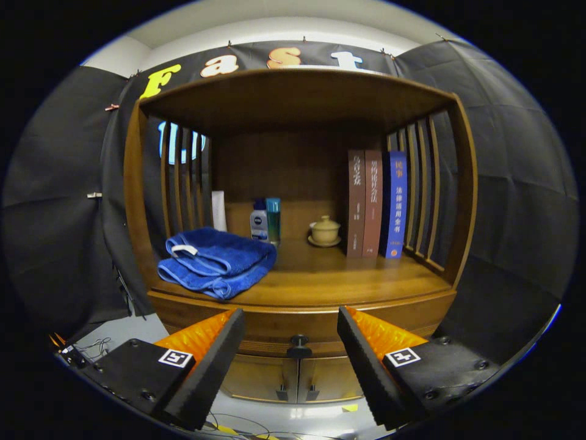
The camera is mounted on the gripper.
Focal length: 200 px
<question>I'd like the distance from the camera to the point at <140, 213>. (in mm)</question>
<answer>257 mm</answer>
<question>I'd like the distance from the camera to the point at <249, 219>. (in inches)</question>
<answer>23.7 in</answer>
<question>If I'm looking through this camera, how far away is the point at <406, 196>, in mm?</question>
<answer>383 mm</answer>
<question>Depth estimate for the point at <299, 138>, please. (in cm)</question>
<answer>54.7 cm</answer>
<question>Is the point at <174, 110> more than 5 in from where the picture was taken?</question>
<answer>yes</answer>
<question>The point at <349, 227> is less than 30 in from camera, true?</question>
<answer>yes</answer>
